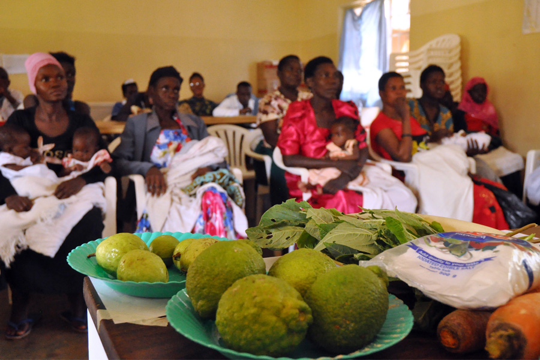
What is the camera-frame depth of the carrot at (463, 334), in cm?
57.0
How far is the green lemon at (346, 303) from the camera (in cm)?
53.0
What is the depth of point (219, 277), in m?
0.582
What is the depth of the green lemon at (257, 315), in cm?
49.9
